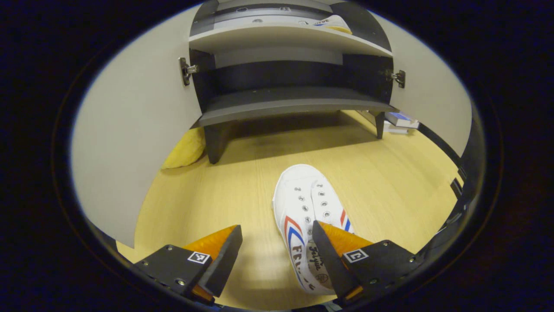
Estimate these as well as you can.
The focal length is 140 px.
> Please report the distance between the lens and the point at x=341, y=181.
25.4 cm
> For this image, determine the depth of the point at x=253, y=100.
26.6 cm
> Please tell me the depth of the point at x=179, y=115 as seen from the camera.
16.8 cm
> Tell me whether the point at x=181, y=182 is closer to the camera than the point at x=339, y=64. Write 1 for yes and 0 for no.
1
